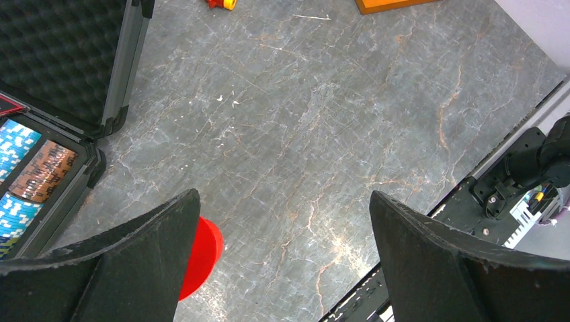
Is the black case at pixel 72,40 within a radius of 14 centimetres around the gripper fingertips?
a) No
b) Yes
a
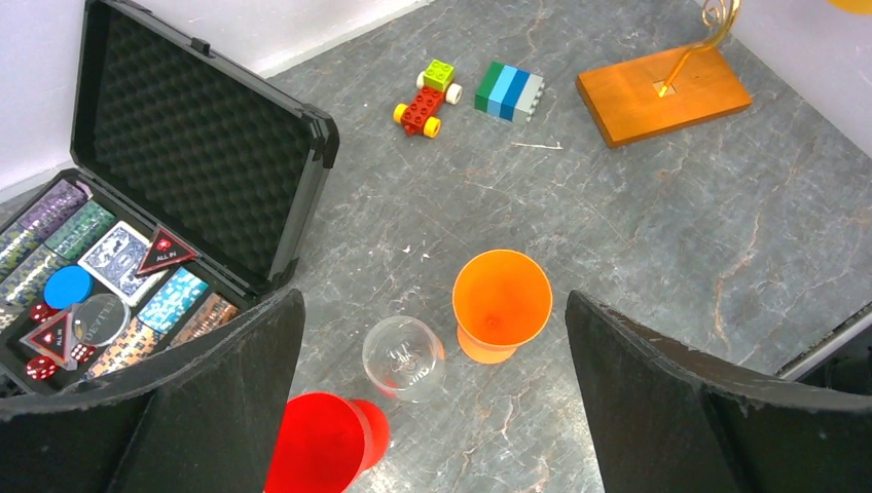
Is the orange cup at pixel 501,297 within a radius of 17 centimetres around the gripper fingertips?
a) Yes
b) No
b
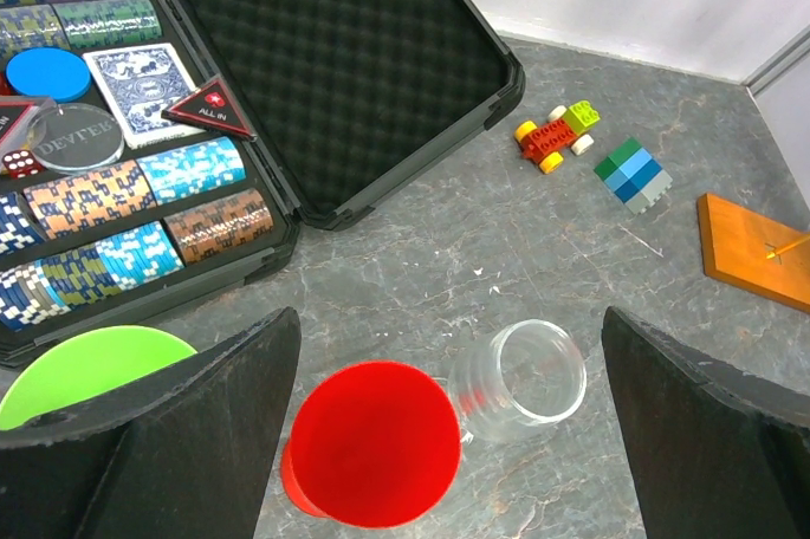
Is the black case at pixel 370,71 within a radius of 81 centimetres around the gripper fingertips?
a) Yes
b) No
a
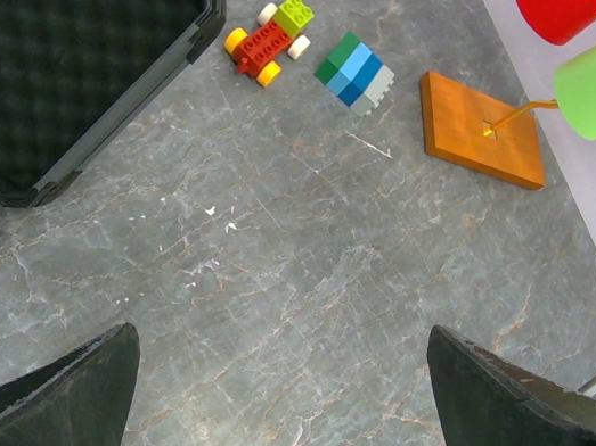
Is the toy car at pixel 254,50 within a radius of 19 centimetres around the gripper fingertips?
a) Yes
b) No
b
